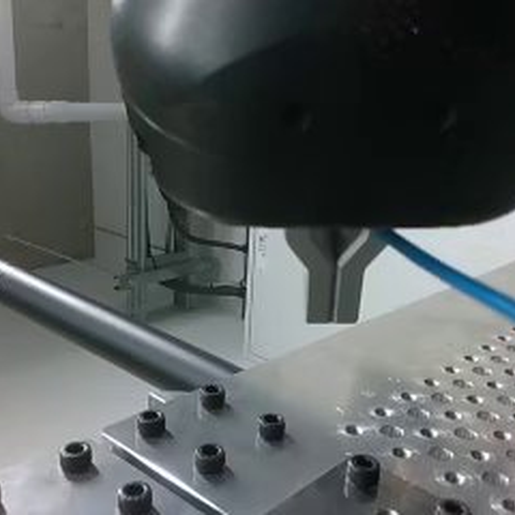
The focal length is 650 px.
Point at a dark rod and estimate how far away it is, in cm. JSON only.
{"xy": [151, 355], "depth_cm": 36.3}
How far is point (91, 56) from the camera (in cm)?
245.5
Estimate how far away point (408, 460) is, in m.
0.225
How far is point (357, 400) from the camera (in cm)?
26.4
